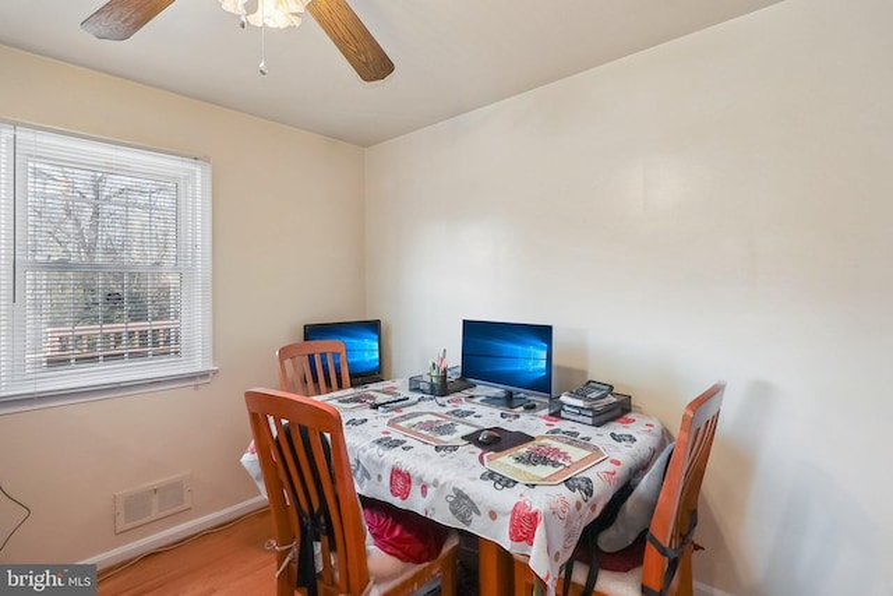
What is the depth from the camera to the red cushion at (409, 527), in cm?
145.4
